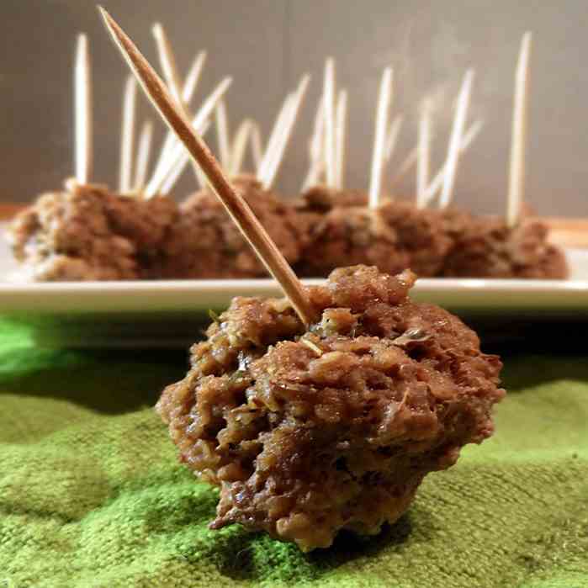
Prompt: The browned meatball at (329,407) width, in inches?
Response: about 1.6 in

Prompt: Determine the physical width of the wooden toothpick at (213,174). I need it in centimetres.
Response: about 0.2 cm

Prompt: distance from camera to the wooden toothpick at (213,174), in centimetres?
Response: about 13.8 cm

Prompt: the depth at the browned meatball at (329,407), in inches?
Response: about 5.3 in

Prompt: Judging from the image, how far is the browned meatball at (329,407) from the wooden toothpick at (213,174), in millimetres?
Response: about 31 mm

